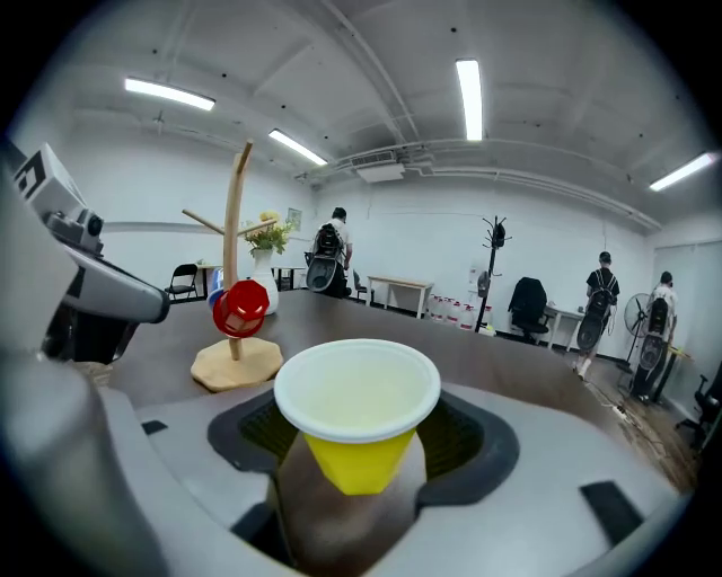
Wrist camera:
Give the depth of the point at (x=407, y=152) relative to the camera. Give it in centimeters. Round it. Number only.
Answer:
250
Find a yellow cup and give the pixel.
Answer:
(x=357, y=389)
